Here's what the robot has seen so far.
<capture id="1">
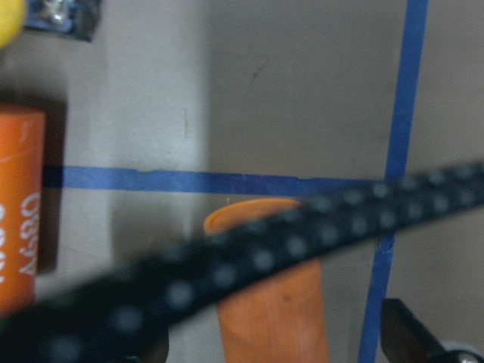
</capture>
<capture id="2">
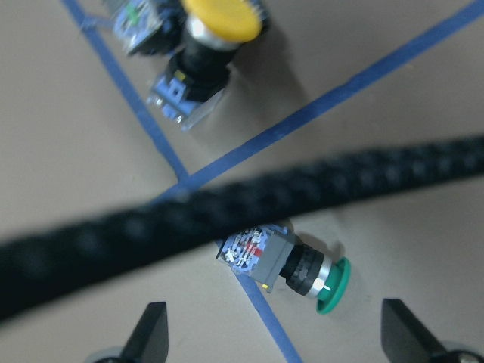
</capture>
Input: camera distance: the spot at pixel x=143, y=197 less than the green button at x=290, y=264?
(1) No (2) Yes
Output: 1
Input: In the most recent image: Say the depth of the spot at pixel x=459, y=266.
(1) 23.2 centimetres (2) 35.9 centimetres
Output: 1
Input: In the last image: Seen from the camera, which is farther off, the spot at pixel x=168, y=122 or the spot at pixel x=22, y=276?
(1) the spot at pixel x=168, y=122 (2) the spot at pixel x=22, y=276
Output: 1
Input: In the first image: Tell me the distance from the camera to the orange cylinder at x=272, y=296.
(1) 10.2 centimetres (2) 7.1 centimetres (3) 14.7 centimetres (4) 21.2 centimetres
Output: 3
